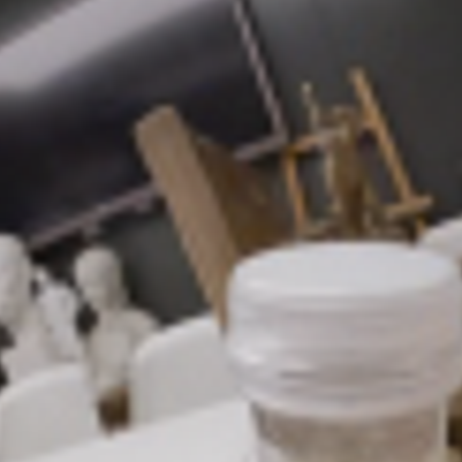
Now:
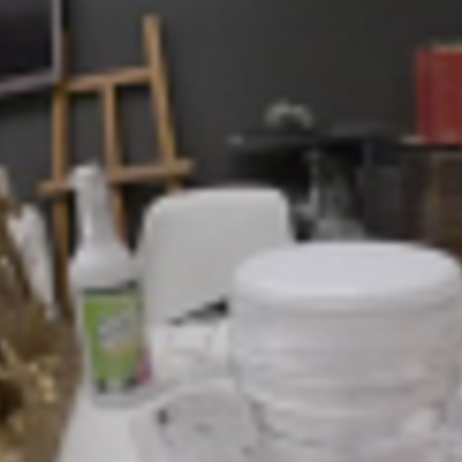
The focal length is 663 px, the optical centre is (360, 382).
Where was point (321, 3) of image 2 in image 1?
out of view
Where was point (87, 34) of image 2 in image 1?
[297, 97]
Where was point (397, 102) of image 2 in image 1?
out of view
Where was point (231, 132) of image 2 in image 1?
out of view
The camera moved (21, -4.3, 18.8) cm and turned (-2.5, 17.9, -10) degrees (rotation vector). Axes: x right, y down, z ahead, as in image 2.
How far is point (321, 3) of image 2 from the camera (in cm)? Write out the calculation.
Same point in image 1: out of view, so can't triangulate
Depth ≈ 197.5 cm
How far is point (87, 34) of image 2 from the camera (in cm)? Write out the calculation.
Same point in image 1: (297, 97)
Lens distortion: too large to triangulate
Depth ≈ 186.3 cm
